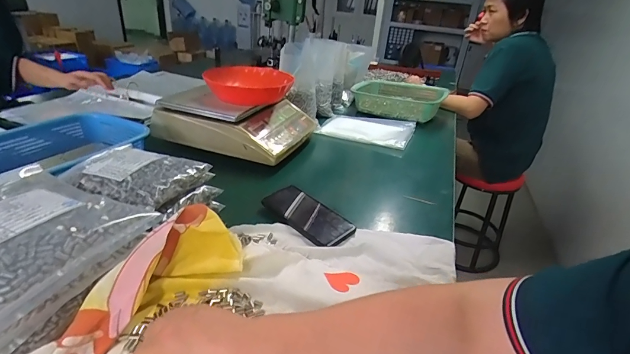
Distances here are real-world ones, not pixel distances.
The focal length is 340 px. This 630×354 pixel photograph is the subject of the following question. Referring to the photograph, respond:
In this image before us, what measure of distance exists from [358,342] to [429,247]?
0.915 feet

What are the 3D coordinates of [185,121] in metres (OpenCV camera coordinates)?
(-0.283, -0.122, 0.745)

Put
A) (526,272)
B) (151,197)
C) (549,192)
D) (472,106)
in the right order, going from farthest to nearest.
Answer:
(526,272)
(549,192)
(472,106)
(151,197)

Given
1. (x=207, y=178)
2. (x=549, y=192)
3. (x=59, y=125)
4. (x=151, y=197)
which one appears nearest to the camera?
(x=151, y=197)

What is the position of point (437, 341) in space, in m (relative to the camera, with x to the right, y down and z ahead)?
(0.106, 0.143, 0.296)

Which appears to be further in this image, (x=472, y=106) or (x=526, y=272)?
(x=526, y=272)

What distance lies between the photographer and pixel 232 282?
44.1 centimetres

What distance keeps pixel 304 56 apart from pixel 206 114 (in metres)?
0.392

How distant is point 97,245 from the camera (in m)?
0.361

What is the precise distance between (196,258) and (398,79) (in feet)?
4.138

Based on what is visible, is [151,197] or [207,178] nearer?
[151,197]

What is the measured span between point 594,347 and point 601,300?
1.17 inches

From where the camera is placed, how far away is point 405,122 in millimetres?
1027

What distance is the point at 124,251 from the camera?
1.323ft

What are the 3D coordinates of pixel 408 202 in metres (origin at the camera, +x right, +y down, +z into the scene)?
(0.183, 0.049, 0.670)

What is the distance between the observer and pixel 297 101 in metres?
0.967

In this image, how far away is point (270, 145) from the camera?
2.437 feet

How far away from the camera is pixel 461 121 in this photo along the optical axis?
133.8 centimetres

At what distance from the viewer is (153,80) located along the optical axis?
127.1 cm

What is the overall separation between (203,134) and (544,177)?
1.586 m

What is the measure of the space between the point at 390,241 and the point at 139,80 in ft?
3.650

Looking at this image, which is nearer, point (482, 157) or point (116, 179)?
point (116, 179)

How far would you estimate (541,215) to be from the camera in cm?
175.3
